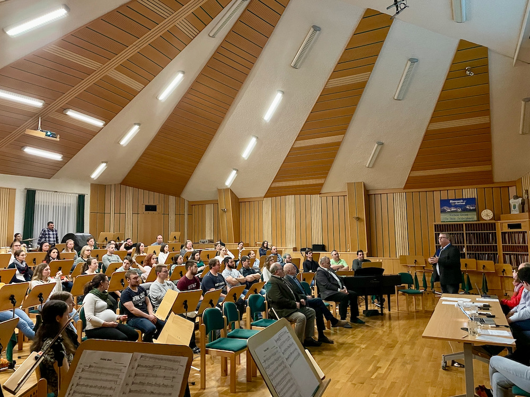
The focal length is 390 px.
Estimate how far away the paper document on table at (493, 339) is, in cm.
305.7
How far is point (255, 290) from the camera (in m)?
5.680
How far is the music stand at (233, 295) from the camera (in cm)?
521.5
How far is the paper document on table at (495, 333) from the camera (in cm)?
329.1
